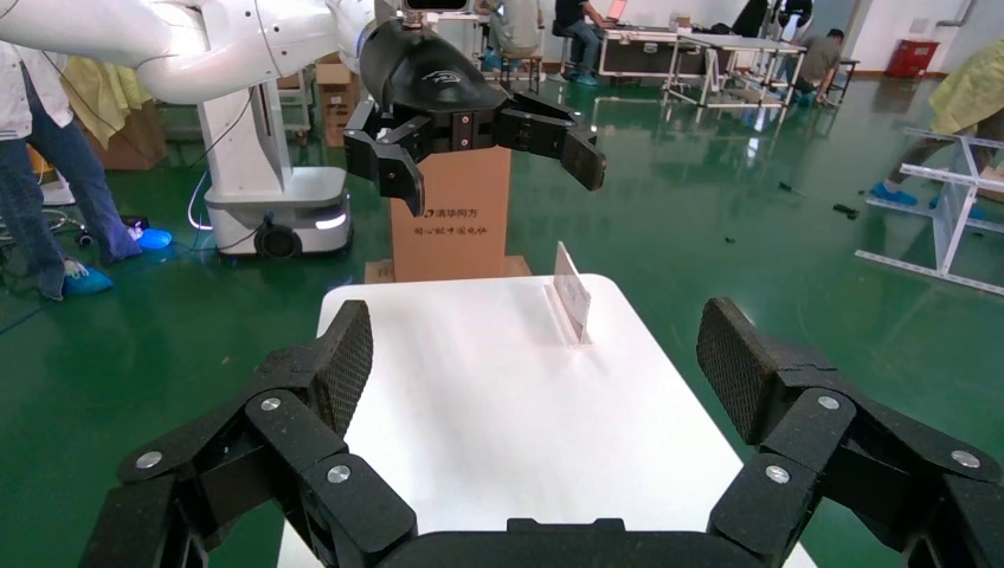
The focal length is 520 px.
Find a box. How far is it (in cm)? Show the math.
Location: (448, 245)
Opposite edges: (391, 217), (507, 211)
Size in the image = √((507 - 391)² + (217 - 211)²) = 116 px
Physical size ≈ 36.6 cm
Distance = focal length × physical size / size in the image = 520 × 36.6 / 116 = 164.1 cm
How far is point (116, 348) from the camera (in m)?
1.97
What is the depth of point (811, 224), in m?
2.92
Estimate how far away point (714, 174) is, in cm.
357.2
